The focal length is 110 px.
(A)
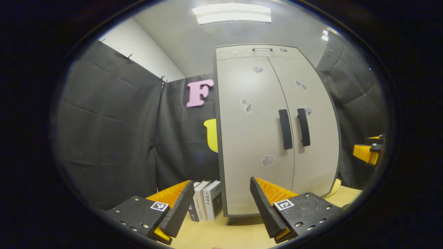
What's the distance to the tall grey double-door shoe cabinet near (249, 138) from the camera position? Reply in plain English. It's about 0.379 meters away.
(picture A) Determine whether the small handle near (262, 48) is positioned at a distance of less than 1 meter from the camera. Yes.
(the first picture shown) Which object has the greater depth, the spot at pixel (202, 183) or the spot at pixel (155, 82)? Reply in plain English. My answer is the spot at pixel (155, 82).
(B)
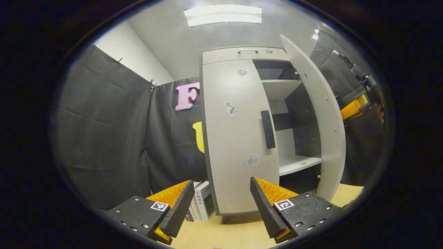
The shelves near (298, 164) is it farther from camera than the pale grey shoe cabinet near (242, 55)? No.
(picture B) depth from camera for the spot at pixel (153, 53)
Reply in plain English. Roughly 1.584 meters.
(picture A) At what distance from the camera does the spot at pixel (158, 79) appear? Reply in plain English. The depth is 1.156 meters.
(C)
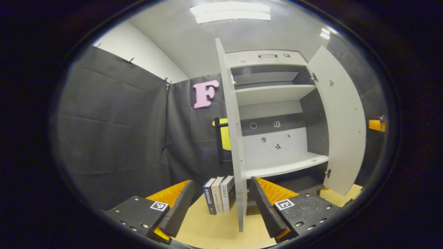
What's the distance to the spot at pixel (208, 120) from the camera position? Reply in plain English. Looks like 0.887 meters.
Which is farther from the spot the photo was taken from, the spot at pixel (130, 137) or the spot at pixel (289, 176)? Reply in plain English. I think the spot at pixel (130, 137).
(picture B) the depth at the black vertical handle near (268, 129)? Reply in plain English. Somewhere near 0.367 meters.
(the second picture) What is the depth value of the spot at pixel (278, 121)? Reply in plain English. Depth: 0.648 meters.
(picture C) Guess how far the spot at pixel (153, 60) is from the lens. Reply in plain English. Roughly 1.194 meters from the viewpoint.
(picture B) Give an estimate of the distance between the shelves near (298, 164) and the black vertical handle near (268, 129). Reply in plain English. Straight line: 0.306 meters.
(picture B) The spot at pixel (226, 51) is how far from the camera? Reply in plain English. I'd estimate 0.517 meters.
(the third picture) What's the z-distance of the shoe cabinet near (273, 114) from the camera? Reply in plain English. 0.614 meters from the camera.
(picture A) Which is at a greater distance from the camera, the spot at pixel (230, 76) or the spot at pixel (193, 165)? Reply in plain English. The spot at pixel (193, 165) is further away.
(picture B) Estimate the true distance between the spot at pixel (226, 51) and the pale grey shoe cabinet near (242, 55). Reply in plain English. Estimated: 0.101 meters.
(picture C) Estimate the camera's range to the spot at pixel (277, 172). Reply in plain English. The depth is 0.389 meters.
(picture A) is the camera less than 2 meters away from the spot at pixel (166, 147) Yes.
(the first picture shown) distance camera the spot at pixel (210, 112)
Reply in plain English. That's 1.071 meters.
